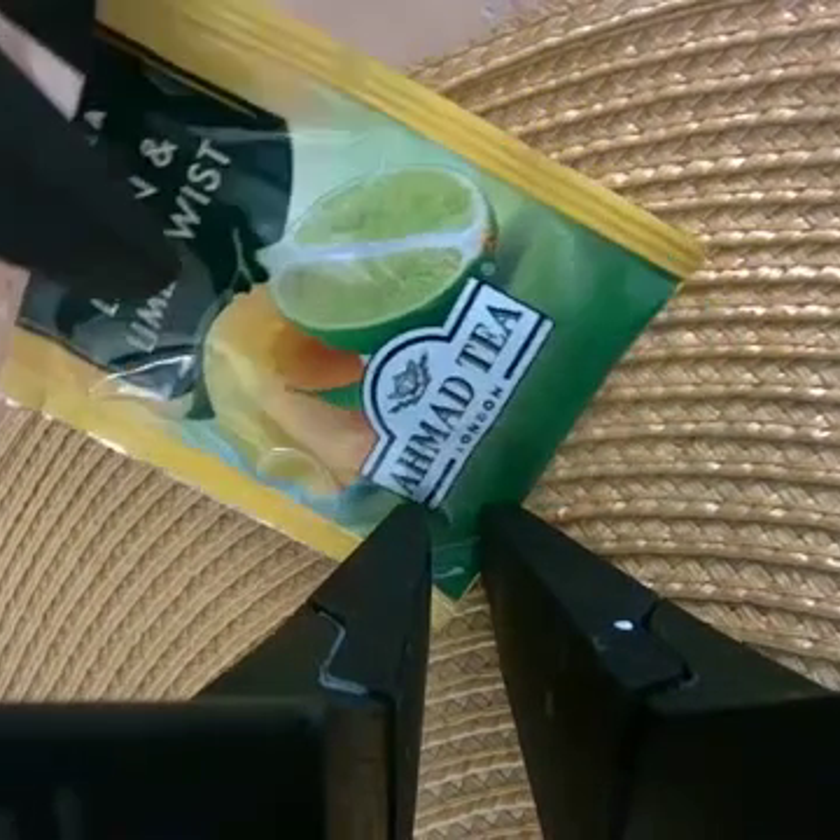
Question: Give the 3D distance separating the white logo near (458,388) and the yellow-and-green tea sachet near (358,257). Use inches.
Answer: 0.8

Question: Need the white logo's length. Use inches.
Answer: 1.1

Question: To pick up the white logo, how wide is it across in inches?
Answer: 0.6

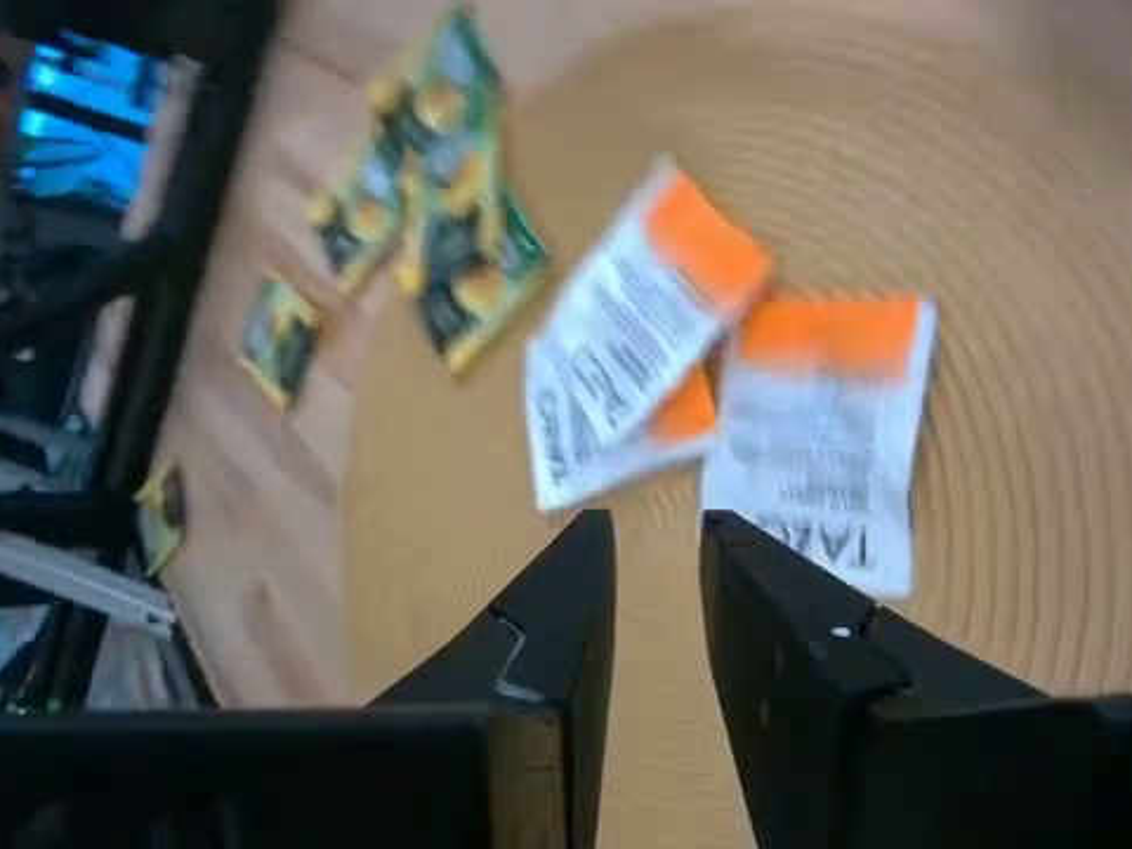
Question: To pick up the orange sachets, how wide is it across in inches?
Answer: 3.1

